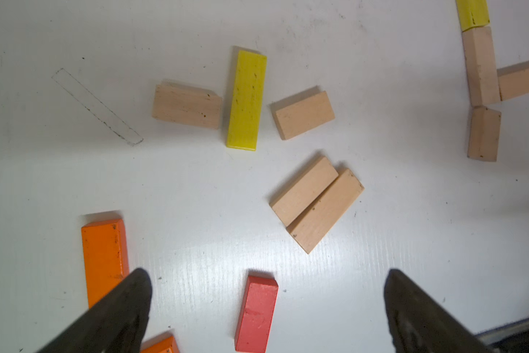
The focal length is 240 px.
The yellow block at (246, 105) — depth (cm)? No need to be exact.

Around 23 centimeters

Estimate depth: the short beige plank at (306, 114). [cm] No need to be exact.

Around 24 centimeters

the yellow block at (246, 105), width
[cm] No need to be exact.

Around 3 centimeters

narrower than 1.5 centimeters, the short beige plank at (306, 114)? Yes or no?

No

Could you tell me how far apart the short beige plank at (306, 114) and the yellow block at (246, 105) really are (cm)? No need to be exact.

Around 6 centimeters

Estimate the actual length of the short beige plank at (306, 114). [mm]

Around 60 millimeters

